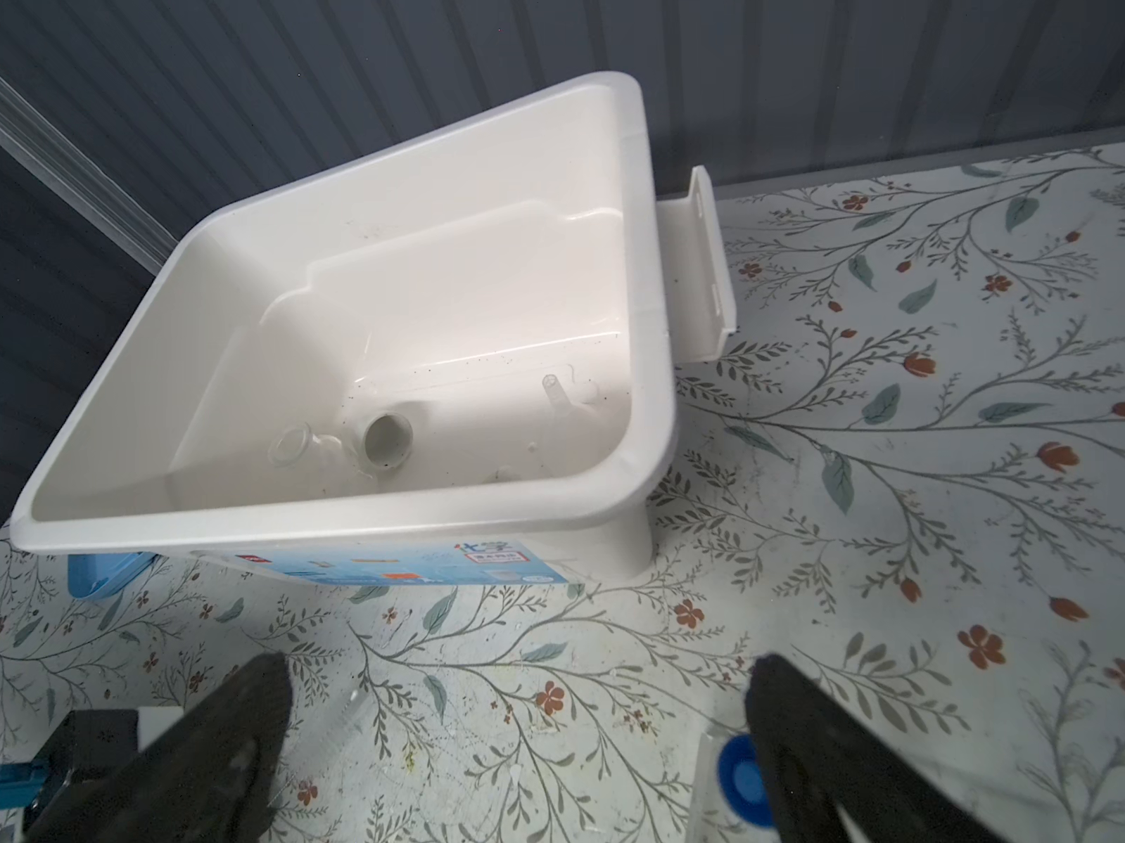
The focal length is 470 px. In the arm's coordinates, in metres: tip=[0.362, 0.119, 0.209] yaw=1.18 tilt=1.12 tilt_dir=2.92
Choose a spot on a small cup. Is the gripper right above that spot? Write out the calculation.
Small cup: pixel (388, 438)
Spot straight below the gripper: (638, 739)
Gap right in the image ≈ -0.165 m
Gap up in the image ≈ 0.191 m
Image right, in the arm's axes = (cos(yaw), sin(yaw)) = (cos(1.18), sin(1.18)) = (0.381, 0.925)
Image up, in the arm's axes = (-sin(yaw), cos(yaw)) = (-0.925, 0.381)
Move = gap right * image right + gap up * image up = -0.165 * (0.381, 0.925) + 0.191 * (-0.925, 0.381) = (-0.240, -0.080) m
Goal = tip + move = (0.362, 0.119) + (-0.240, -0.080) = (0.122, 0.039) m
Length of the move = sqrt((-0.240)^2 + (-0.080)^2) = 0.253 m
Lined up (within 0.02 m)? 0.253 >= 0.02, so no
